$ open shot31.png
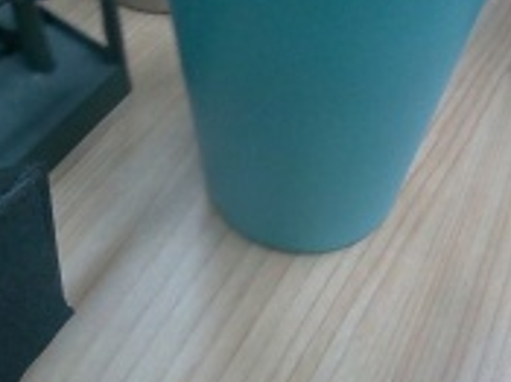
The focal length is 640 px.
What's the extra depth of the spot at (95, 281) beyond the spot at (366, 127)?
about 3.7 centimeters
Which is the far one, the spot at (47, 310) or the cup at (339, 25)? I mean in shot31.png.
the cup at (339, 25)
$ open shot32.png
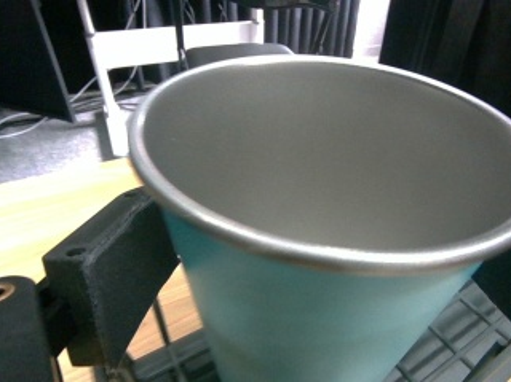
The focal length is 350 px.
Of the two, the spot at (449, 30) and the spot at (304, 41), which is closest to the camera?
the spot at (449, 30)
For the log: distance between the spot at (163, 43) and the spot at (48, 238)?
about 150.5 centimeters
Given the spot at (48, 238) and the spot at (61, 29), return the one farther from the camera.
the spot at (61, 29)
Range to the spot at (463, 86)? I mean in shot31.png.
about 23.1 centimeters
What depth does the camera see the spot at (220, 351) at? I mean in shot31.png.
about 16.2 centimeters
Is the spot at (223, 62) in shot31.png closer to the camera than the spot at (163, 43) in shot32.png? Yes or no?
yes
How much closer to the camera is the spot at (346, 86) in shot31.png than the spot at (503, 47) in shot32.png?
102.9 centimeters
